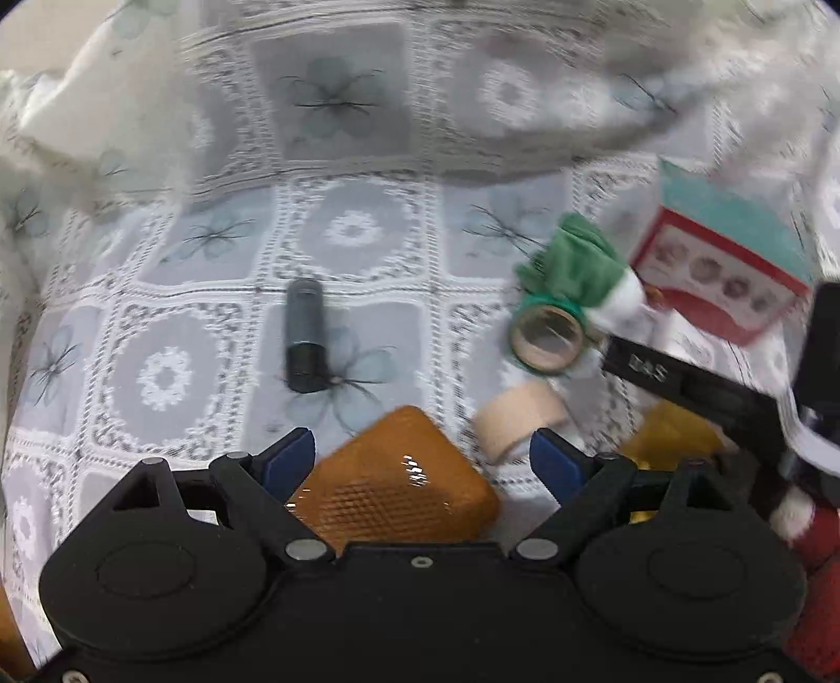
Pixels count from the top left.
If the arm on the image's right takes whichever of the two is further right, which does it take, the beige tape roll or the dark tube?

The beige tape roll.

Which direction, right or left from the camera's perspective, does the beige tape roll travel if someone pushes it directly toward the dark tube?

Left.

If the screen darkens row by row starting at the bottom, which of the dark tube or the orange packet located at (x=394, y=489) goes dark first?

The orange packet.

